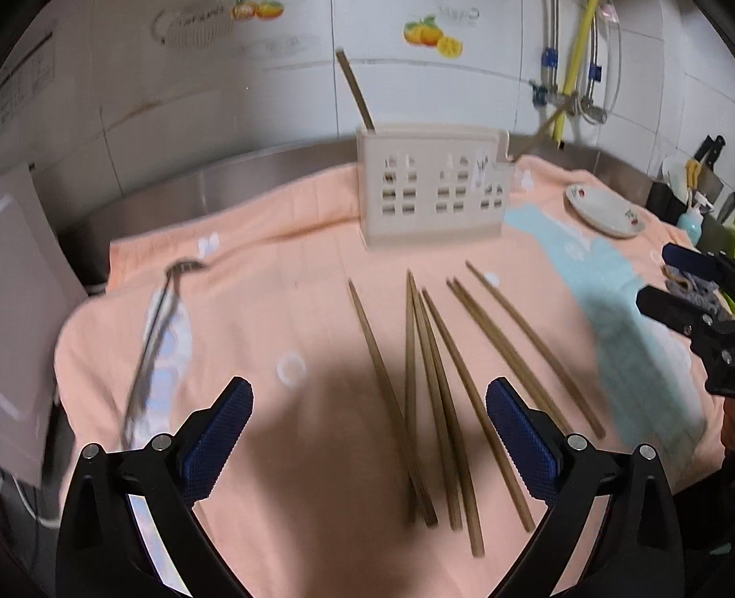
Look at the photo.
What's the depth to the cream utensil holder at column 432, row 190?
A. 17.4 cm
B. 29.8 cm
B
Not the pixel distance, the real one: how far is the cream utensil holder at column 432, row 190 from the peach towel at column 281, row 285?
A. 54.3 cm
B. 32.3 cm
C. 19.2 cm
C
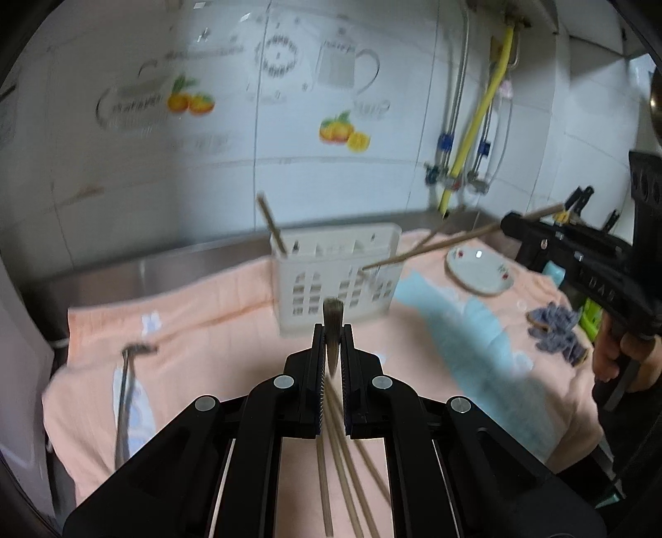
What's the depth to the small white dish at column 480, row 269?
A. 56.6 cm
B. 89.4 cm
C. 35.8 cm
A
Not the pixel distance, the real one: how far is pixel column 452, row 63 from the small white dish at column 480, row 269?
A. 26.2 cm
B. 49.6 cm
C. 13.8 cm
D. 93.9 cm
B
